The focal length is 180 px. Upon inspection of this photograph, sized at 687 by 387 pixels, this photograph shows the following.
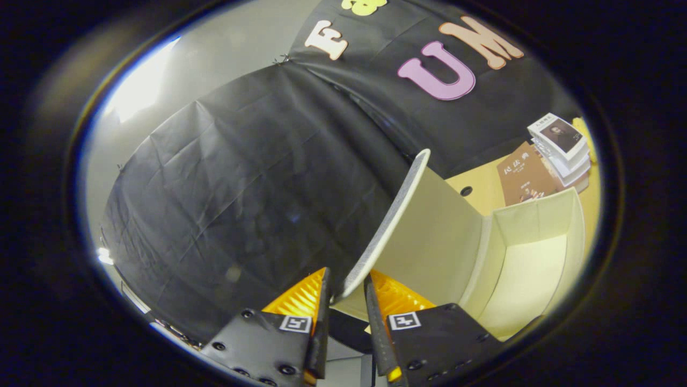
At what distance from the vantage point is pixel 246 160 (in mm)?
584

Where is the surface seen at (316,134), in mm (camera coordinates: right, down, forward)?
(-141, -345, 750)

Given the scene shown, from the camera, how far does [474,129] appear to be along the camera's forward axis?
1.971 feet

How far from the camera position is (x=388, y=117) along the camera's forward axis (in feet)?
2.771

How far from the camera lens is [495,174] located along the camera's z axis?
0.477 metres

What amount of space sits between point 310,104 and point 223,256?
0.874 meters

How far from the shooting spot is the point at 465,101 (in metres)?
0.530

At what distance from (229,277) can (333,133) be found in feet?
2.688

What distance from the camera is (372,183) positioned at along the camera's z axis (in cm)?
80.0

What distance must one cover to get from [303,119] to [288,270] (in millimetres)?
753

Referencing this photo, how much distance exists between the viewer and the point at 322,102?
2.658ft

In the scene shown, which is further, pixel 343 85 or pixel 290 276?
pixel 343 85

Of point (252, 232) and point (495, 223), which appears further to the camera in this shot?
point (252, 232)

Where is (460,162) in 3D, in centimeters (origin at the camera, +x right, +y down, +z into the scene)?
(59.6, -22.8, 77.2)

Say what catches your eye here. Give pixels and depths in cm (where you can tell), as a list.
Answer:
- cream storage box [536,252]
- counter [483,188]: 50.2 cm

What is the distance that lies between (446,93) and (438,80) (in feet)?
0.251

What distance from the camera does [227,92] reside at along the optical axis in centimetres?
58.1

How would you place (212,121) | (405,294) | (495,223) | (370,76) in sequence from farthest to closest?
1. (370,76)
2. (212,121)
3. (495,223)
4. (405,294)
